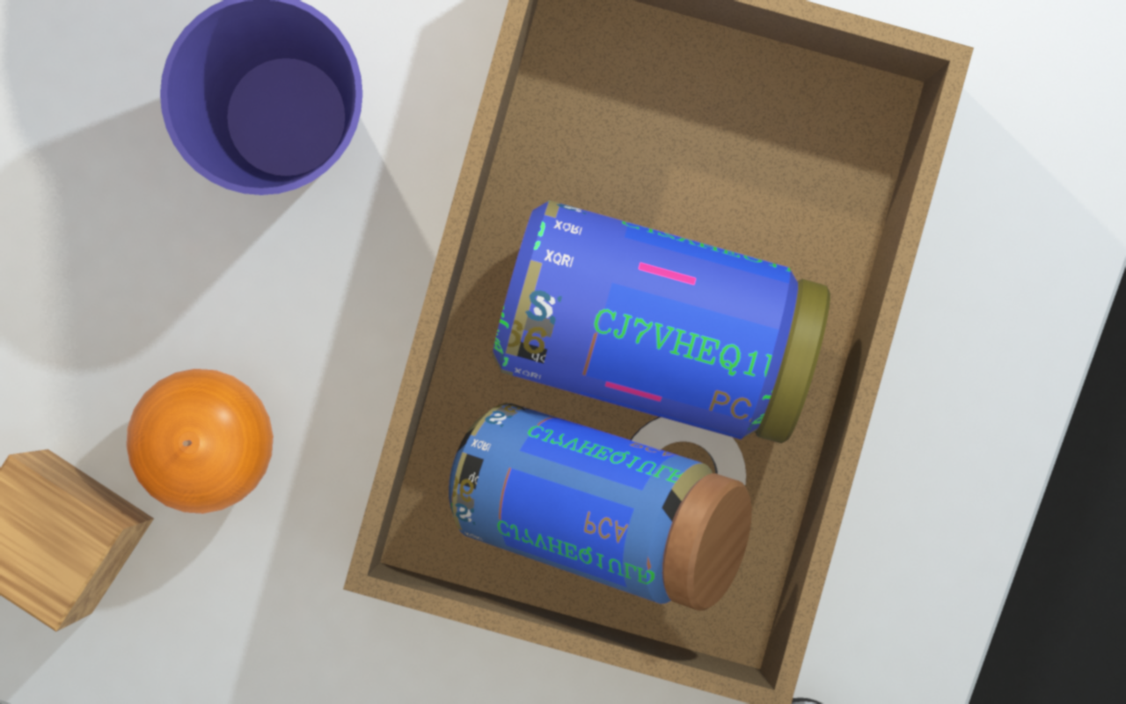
**Question:** What's the depth of the block at pixel (x=61, y=537) in this frame?
**Answer:** 98.8 cm.

**Question:** Give me the range from the camera to the cup at pixel (x=261, y=94).
**Answer:** 106.5 cm.

**Question:** Estimate the camera's range to the jar at pixel (x=661, y=324).
**Answer:** 98.5 cm.

**Question:** How far away does the surface at (x=587, y=407) sit from the point where this was shot?
**Answer:** 106.4 cm.

**Question:** I'd like the distance from the camera to the surface at (x=707, y=213).
**Answer:** 106.5 cm.

**Question:** how far the jar at pixel (x=661, y=324) from the surface at (x=847, y=208)
**Answer:** 13.3 cm.

**Question:** Could you estimate how far the surface at (x=991, y=387) is from the camera?
**Answer:** 106.8 cm.

